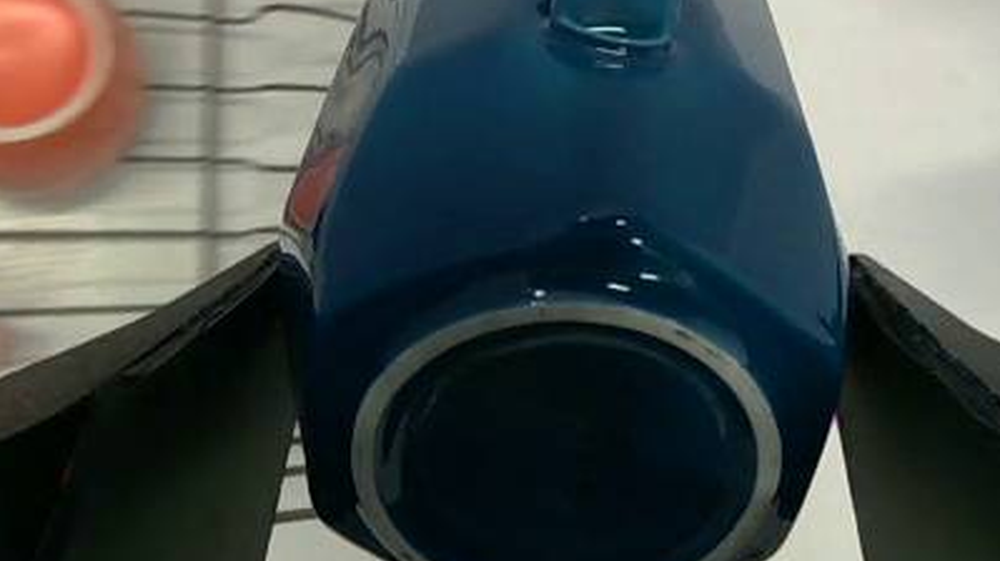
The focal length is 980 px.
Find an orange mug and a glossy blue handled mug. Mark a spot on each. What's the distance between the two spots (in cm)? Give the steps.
Orange mug: pixel (6, 58), depth ≈ 28.9 cm
Glossy blue handled mug: pixel (562, 274), depth ≈ 9.6 cm
Difference in the image plane ≈ 18.0 cm
Depth difference = 28.9 - 9.6 = 19.3 cm
Straight-line distance = sqrt(difference in the image plane^2 + depth difference^2) = sqrt(18.0^2 + 19.3^2) = 26.4 cm
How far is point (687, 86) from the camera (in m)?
0.114
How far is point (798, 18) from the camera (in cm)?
59.2
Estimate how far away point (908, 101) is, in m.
0.625
